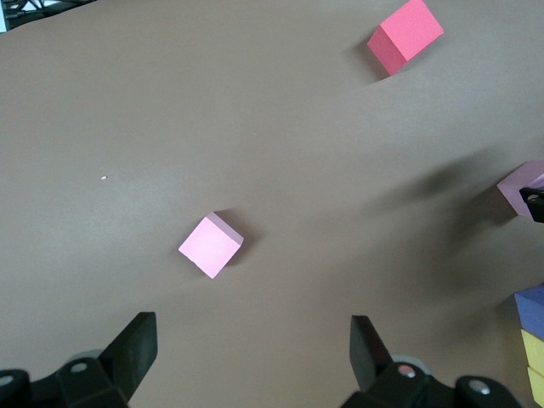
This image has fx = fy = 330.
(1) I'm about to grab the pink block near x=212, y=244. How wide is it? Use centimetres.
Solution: In reality, the pink block near x=212, y=244 is 6.0 centimetres wide.
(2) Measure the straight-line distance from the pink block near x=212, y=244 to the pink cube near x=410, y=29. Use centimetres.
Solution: A string stretched from the pink block near x=212, y=244 to the pink cube near x=410, y=29 would measure 38.1 centimetres.
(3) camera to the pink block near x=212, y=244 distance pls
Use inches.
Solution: The pink block near x=212, y=244 sits 17.4 inches from the camera.
